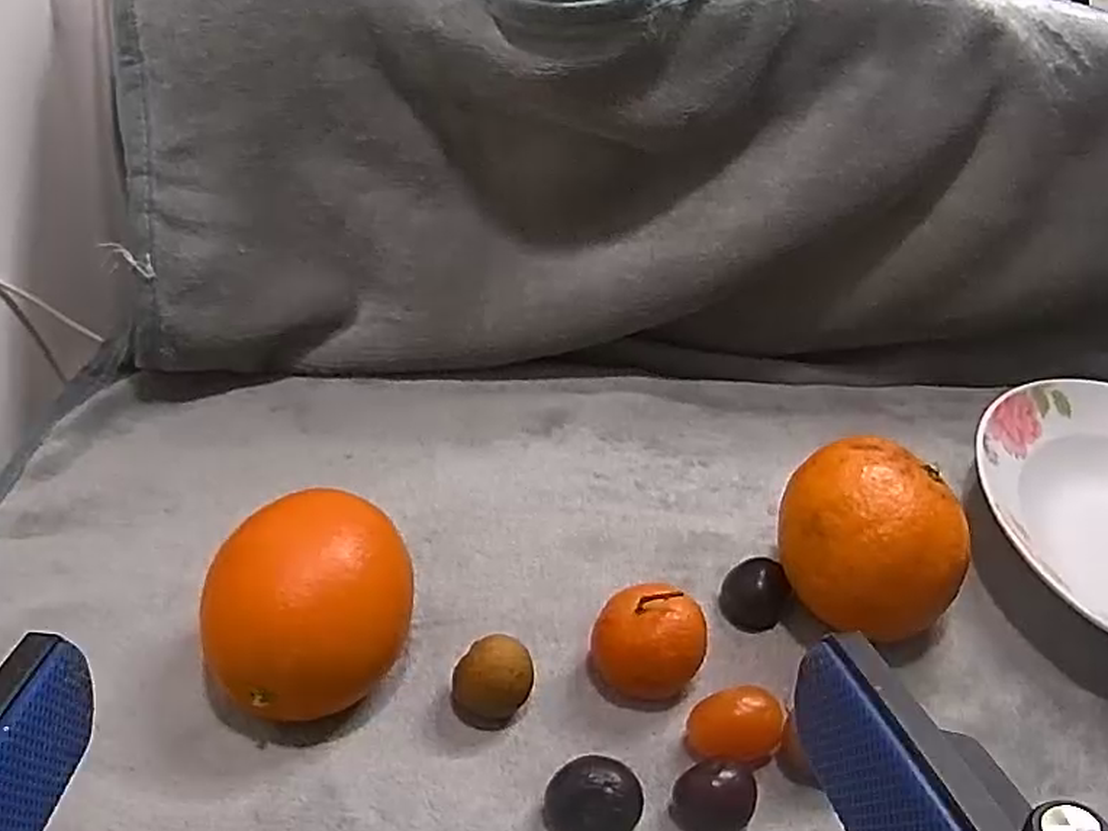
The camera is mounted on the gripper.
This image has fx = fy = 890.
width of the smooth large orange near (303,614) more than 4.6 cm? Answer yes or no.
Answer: yes
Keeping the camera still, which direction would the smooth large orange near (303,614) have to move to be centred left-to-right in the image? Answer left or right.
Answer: right
